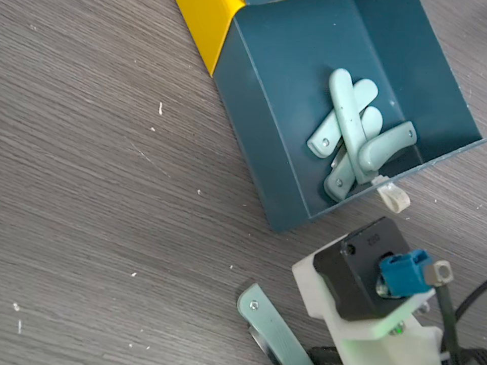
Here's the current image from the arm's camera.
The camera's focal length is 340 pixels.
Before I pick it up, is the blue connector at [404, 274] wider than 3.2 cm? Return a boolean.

false

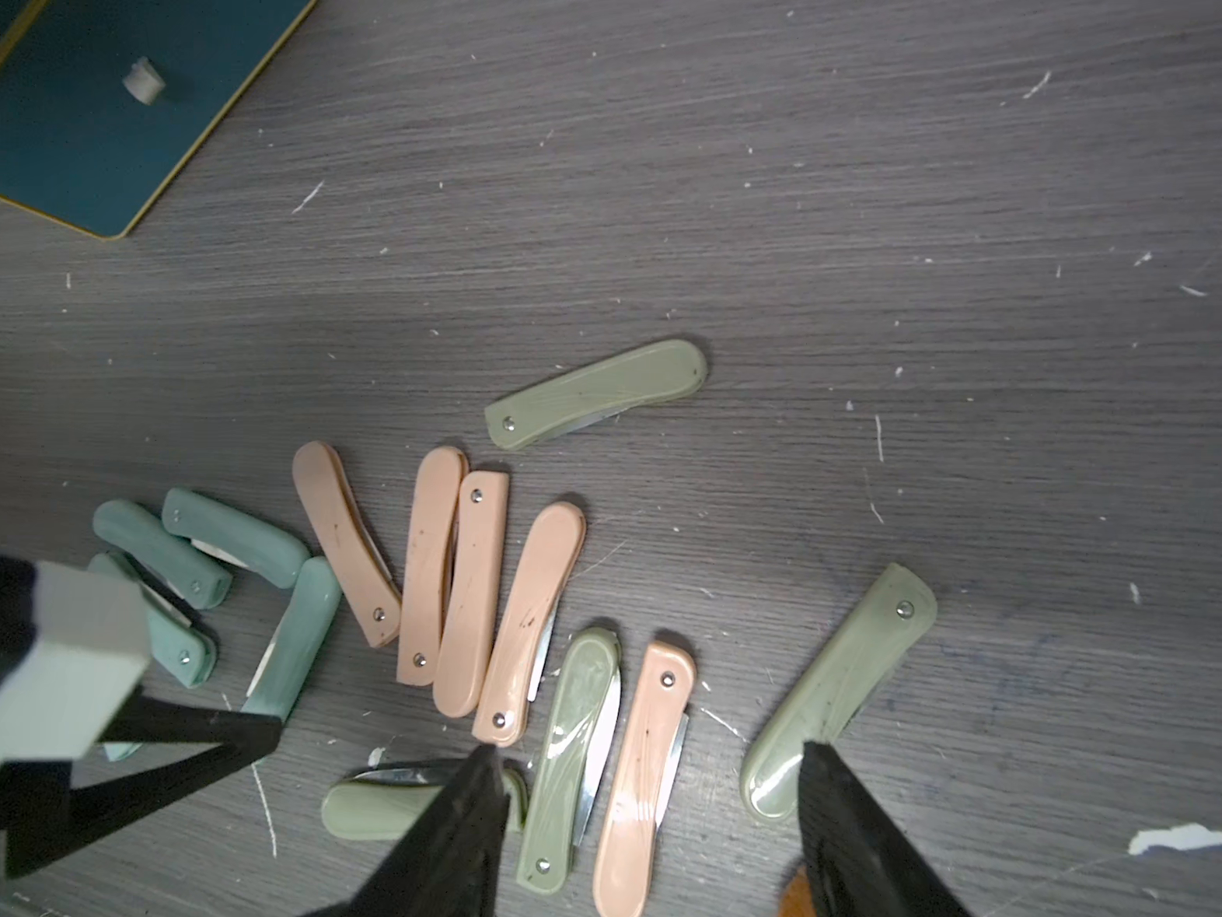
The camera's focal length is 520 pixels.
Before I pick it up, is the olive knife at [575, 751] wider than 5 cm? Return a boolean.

false

